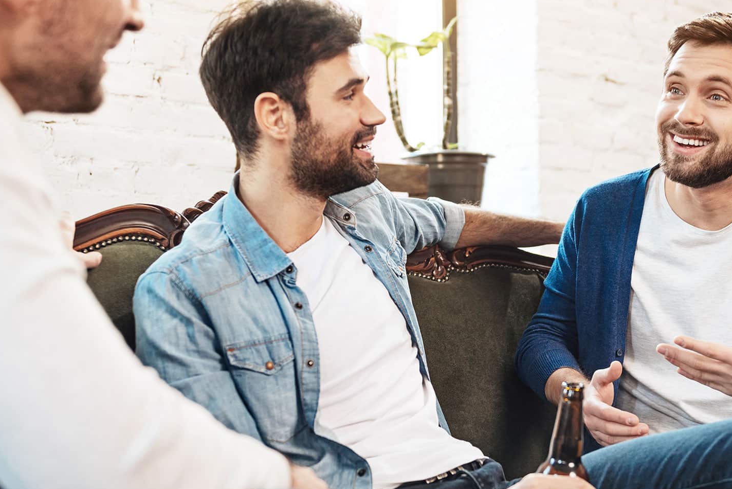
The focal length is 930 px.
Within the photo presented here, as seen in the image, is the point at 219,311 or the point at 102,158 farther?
the point at 102,158

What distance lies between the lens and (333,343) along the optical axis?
151cm

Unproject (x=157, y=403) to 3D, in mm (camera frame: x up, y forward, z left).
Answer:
(-119, 703, 156)

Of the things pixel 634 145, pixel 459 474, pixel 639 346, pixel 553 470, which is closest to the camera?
pixel 553 470

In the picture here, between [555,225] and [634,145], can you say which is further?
[634,145]

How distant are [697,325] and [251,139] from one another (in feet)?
2.99

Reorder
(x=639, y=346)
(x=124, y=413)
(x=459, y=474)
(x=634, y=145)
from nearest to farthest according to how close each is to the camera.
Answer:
(x=124, y=413) < (x=459, y=474) < (x=639, y=346) < (x=634, y=145)

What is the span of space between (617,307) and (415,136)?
135cm

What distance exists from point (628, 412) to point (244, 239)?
2.34 ft

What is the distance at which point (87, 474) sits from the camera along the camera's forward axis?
65 centimetres

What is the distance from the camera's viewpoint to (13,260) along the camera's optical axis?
655 millimetres

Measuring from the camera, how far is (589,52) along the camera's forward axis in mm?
3529

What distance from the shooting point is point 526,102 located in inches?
134

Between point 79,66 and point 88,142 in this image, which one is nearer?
point 79,66

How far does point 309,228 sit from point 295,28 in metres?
0.35

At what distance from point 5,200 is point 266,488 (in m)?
0.31

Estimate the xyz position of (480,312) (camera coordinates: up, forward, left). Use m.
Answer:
(-0.14, 1.94, -0.24)

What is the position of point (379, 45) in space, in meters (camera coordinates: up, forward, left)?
(0.64, 3.02, -0.04)

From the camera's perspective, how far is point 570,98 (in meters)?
3.47

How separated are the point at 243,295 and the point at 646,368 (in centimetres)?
82

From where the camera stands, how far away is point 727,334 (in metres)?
1.74

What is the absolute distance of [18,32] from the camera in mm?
804

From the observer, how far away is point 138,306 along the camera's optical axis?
1.42 meters
